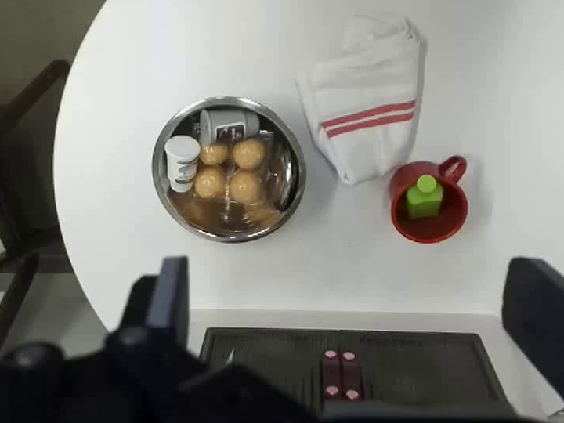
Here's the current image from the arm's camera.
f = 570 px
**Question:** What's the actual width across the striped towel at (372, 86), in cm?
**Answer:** 15.4

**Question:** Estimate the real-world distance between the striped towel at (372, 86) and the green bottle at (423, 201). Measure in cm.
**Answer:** 16.0

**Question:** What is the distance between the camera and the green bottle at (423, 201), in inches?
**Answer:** 28.6

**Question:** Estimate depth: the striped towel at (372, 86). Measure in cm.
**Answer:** 73.4

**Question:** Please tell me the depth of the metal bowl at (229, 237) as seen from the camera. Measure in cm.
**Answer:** 78.2

